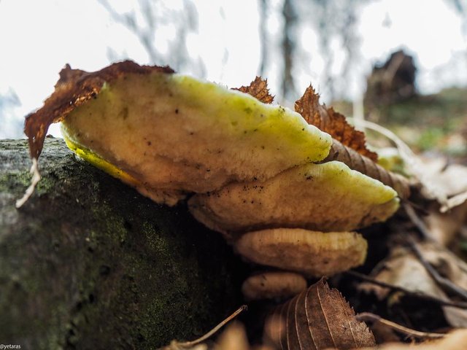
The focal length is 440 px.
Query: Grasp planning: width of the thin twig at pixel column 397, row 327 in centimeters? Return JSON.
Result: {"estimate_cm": 0.2}
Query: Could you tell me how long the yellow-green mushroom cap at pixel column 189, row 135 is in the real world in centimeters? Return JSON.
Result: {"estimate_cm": 8.0}
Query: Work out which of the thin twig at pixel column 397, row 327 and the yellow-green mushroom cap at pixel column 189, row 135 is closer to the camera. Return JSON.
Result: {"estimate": "yellow-green mushroom cap"}
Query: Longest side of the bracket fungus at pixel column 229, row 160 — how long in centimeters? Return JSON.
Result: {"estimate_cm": 11.3}
